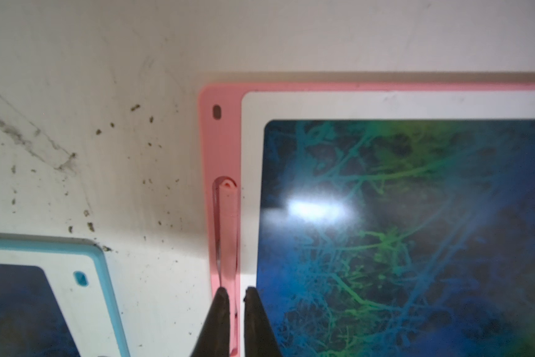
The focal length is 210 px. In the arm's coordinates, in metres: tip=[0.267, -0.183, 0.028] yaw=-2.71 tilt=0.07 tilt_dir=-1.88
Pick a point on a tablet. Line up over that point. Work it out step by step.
Tablet: at (384, 178)
Spot straight below the gripper: (237, 274)
Offset right in the picture: about 0.061 m
Offset up in the picture: about 0.050 m
Picture right, in the arm's axes = (cos(yaw), sin(yaw)) = (cos(-2.71), sin(-2.71)) = (-0.908, -0.418)
Picture up, in the arm's axes = (-sin(yaw), cos(yaw)) = (0.418, -0.908)
Move = offset right * picture right + offset up * picture up = 0.061 * (-0.908, -0.418) + 0.050 * (0.418, -0.908) = (-0.034, -0.071) m
Target = tip + move = (0.267, -0.183) + (-0.034, -0.071) = (0.233, -0.254) m
Length of the move = sqrt((-0.034)^2 + (-0.071)^2) = 0.079 m
Lined up already (within 0.02 m)? 0.079 >= 0.02, so no
